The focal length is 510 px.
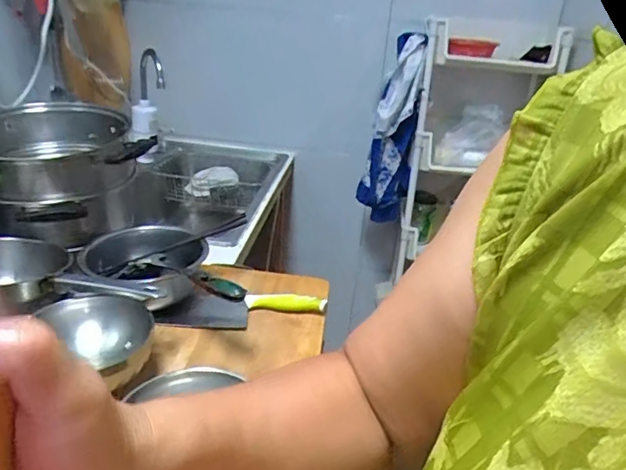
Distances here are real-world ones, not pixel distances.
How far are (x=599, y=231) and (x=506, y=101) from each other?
1.352 metres

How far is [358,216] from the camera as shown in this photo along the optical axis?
1925 mm

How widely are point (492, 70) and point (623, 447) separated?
1.343 meters

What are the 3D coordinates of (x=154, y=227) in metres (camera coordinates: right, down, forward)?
(-0.263, -0.012, 0.852)

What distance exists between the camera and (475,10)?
67.61 inches

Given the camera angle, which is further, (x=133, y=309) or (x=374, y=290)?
(x=374, y=290)

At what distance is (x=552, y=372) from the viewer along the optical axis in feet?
0.674

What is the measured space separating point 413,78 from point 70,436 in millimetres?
1213

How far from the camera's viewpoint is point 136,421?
0.237 metres

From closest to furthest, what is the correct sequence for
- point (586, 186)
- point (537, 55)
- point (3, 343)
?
1. point (3, 343)
2. point (586, 186)
3. point (537, 55)

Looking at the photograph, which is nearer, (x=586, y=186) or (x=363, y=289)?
(x=586, y=186)

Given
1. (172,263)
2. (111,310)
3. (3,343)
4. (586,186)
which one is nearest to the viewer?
(3,343)

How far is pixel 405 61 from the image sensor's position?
126.1 centimetres

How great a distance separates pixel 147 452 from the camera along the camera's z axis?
9.04 inches

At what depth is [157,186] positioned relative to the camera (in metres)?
1.462

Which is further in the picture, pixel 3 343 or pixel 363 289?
pixel 363 289

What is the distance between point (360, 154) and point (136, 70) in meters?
0.782

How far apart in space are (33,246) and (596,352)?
76.8cm

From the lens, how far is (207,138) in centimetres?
165.7

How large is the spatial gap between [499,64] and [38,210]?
1.121m

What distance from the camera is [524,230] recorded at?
0.774 feet

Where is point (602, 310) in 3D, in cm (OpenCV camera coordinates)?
(10.9, 2.9, 19.4)

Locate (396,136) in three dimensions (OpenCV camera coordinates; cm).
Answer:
(21.5, -25.3, 131.9)
